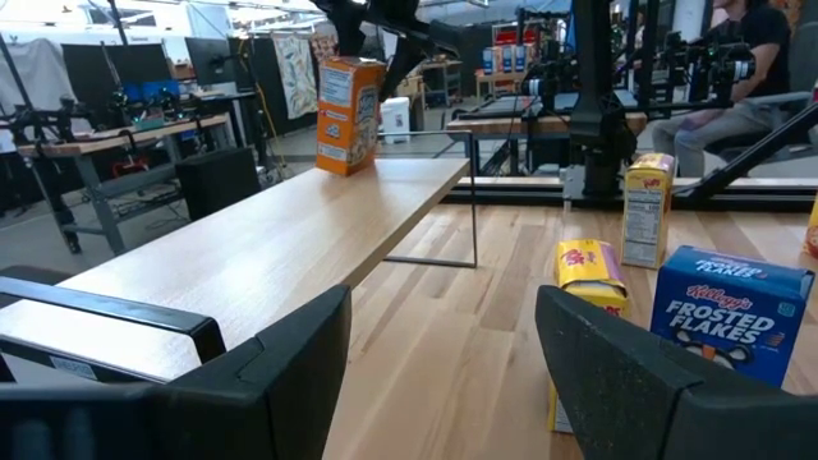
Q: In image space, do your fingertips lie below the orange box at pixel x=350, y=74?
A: yes
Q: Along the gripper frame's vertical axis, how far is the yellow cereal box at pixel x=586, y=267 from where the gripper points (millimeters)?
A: down by 57
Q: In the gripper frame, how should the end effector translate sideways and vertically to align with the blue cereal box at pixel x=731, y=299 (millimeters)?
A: right by 182, then down by 66
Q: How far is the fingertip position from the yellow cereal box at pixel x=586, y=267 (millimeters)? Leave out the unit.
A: 189
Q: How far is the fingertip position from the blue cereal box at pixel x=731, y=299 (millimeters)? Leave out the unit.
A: 230
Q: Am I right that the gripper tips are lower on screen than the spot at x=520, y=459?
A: no
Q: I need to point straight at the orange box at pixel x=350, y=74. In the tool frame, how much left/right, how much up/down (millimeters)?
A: left by 74, then up by 64
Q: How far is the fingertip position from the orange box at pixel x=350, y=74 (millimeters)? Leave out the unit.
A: 373
